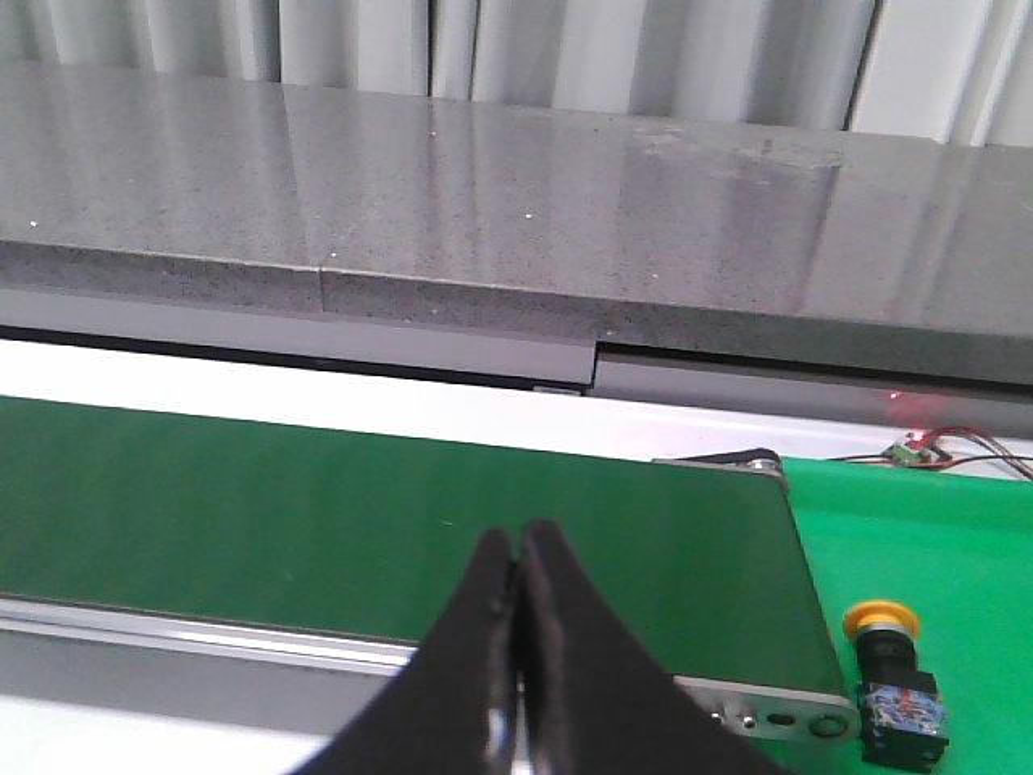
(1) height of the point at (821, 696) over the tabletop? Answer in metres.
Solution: 0.073 metres
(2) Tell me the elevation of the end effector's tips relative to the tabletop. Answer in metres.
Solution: 0.271 metres
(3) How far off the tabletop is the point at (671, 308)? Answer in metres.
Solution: 0.086 metres
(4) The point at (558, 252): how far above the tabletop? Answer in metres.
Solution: 0.088 metres
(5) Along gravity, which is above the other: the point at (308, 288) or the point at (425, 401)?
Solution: the point at (308, 288)
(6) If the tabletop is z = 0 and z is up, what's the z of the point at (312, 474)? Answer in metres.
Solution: 0.067 metres
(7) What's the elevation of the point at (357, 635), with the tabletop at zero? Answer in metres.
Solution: 0.068 metres
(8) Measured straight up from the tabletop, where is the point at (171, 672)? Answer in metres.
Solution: 0.000 metres
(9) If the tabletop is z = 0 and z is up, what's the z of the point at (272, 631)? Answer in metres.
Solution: 0.066 metres
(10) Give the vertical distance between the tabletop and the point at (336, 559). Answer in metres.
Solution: 0.069 metres
